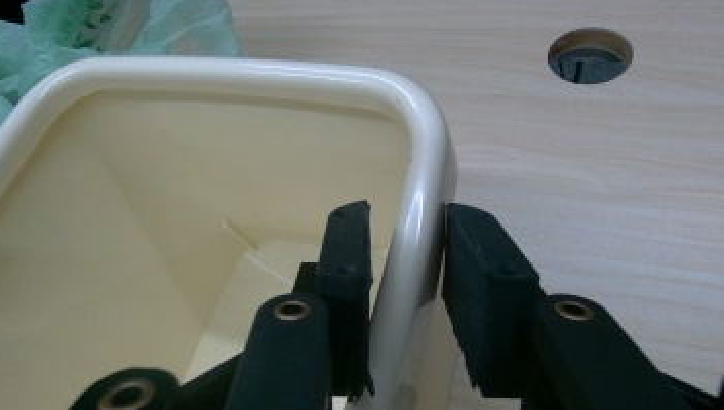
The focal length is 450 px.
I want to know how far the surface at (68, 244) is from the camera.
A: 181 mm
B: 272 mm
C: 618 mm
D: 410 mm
A
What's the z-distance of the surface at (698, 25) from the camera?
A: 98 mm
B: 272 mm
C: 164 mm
B
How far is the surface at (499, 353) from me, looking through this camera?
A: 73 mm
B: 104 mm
A
